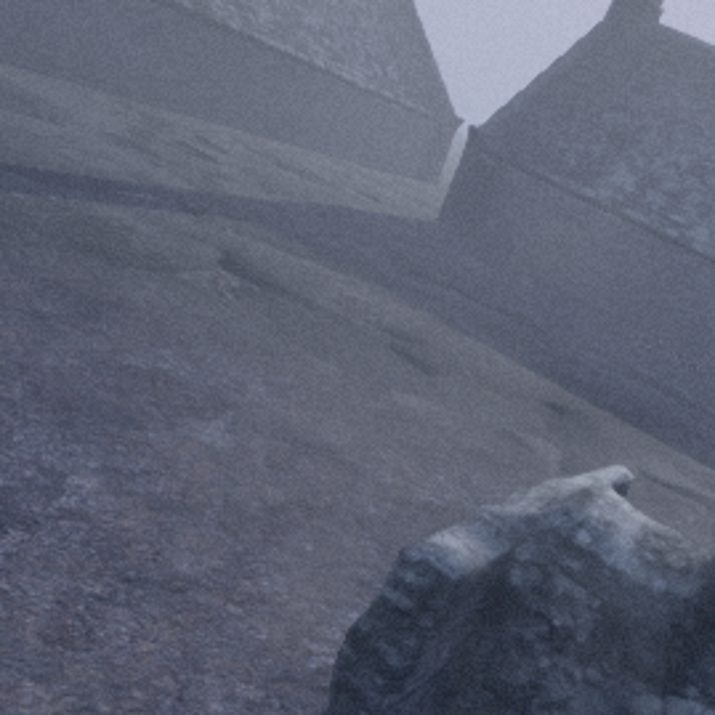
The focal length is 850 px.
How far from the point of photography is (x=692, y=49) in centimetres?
3166

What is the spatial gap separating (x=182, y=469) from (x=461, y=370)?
714 centimetres

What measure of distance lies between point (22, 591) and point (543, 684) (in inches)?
127

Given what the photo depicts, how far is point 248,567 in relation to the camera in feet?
21.1

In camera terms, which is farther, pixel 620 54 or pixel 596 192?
pixel 620 54

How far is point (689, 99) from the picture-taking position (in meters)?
30.0

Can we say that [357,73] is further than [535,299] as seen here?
Yes

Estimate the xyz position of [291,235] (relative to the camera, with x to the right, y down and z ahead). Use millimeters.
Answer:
(-1236, -2385, 18852)

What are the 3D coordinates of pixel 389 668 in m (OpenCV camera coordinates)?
(0.14, 1.44, 3.80)

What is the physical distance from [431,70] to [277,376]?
36.7 meters

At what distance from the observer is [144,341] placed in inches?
398

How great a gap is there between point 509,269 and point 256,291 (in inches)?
587

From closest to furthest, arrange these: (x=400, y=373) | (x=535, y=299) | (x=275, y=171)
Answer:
(x=400, y=373)
(x=535, y=299)
(x=275, y=171)

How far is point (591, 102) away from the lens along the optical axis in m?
30.4

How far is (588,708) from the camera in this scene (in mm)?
4167

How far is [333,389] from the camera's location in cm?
1086

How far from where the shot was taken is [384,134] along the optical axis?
4030 centimetres

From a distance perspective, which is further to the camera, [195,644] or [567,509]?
[195,644]

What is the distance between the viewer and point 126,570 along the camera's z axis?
5.93m

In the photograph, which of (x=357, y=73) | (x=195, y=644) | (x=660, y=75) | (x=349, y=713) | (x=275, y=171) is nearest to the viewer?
(x=349, y=713)

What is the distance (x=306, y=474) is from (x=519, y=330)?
37.5ft

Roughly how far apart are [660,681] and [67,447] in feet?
16.8

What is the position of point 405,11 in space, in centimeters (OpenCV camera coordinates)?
(267, -1590, 4409)
